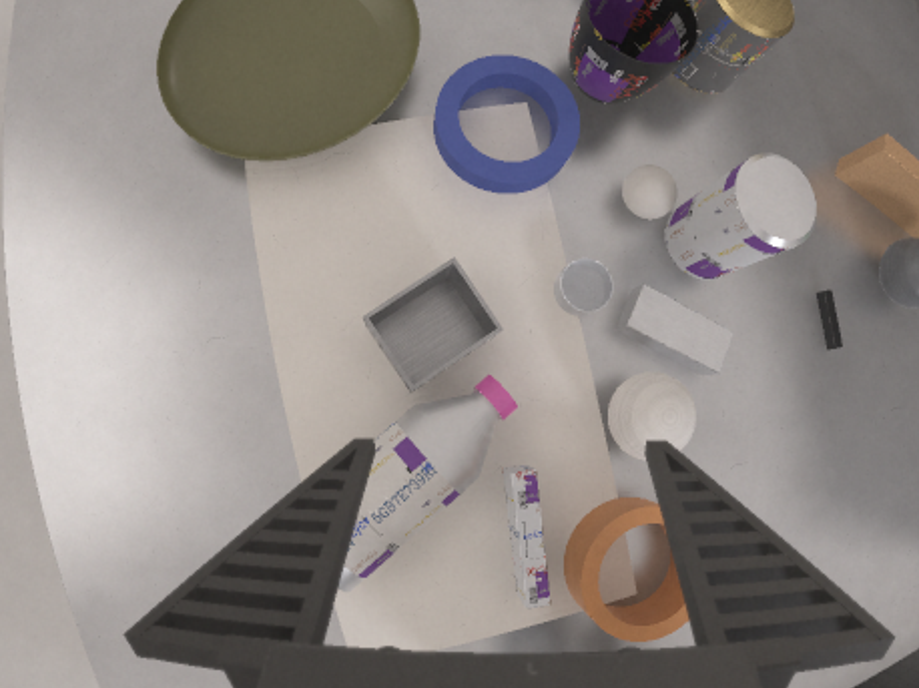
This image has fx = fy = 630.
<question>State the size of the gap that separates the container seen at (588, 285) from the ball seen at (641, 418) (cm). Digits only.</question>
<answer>5.4</answer>
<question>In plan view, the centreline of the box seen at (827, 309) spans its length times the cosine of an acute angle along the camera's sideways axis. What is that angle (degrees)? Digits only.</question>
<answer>79</answer>
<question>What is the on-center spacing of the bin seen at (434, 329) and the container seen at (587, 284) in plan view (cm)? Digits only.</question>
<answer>11.7</answer>
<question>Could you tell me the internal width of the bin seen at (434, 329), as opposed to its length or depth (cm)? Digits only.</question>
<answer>5.2</answer>
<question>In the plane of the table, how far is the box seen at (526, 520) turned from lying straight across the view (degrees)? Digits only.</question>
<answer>84</answer>
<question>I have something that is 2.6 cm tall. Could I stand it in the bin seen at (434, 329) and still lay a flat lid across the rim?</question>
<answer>Yes.</answer>
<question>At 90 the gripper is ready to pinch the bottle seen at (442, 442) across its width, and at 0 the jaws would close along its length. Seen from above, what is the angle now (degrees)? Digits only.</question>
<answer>42</answer>
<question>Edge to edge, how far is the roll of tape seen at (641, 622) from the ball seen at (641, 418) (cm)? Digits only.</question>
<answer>3.0</answer>
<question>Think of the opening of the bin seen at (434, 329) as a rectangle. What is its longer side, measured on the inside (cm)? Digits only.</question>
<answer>6.6</answer>
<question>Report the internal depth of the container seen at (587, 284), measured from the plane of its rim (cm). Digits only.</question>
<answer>1.6</answer>
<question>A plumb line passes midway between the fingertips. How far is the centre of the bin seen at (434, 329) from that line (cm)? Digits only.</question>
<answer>6.4</answer>
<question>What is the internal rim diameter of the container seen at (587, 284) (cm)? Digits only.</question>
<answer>3.8</answer>
